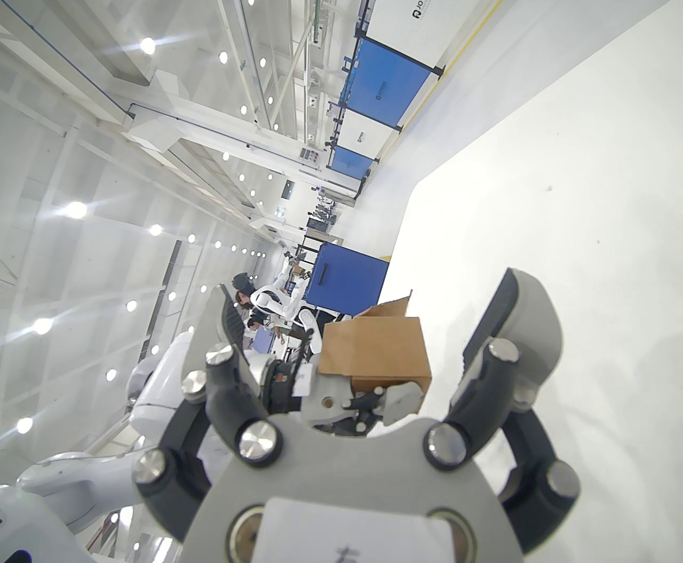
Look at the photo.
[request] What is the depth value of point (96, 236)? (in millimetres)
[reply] 3657
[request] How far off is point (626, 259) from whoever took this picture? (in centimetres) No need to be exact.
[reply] 21
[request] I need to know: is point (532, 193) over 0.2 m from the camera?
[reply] yes
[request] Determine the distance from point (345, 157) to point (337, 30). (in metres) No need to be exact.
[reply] 2.01
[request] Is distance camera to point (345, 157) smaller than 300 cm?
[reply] no
